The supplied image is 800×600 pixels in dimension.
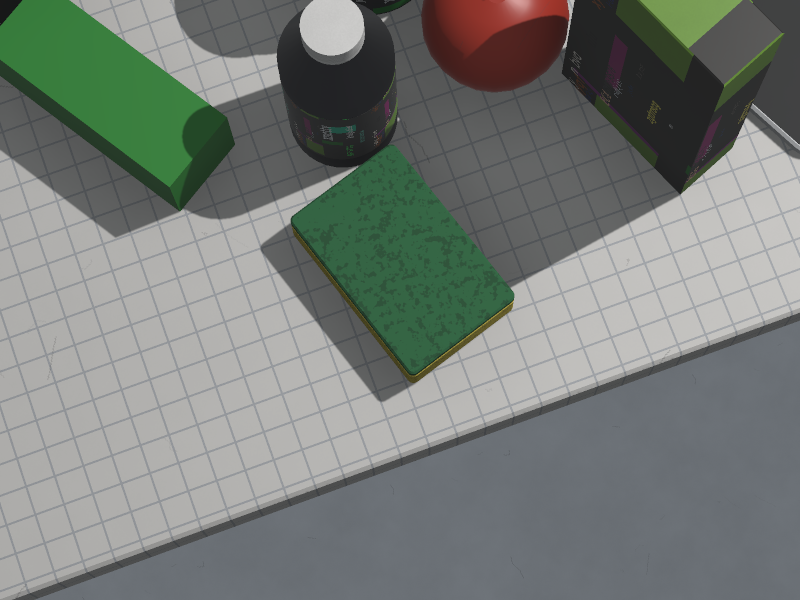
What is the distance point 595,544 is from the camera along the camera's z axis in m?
2.00

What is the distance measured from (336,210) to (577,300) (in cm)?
13.3

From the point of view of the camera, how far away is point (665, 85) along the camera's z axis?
1011 millimetres

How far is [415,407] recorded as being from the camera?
109.3 centimetres

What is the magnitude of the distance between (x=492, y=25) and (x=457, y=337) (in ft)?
0.51

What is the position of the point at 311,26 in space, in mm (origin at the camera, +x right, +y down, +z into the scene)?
(-41, -127, 998)

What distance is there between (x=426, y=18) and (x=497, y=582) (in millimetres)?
995

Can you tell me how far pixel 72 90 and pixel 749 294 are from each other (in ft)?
1.19

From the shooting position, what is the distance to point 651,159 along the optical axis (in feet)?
3.65

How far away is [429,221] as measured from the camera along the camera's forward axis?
1.09 metres

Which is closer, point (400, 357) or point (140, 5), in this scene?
point (400, 357)

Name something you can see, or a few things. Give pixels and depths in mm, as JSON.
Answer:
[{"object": "block", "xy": [113, 97], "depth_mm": 1085}, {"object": "box", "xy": [672, 74], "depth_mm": 991}]

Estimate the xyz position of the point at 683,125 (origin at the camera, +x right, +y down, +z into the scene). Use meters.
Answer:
(0.136, -0.084, 1.031)

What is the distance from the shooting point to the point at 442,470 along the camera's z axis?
6.629ft

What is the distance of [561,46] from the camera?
3.591ft

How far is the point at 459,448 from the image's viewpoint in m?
2.02
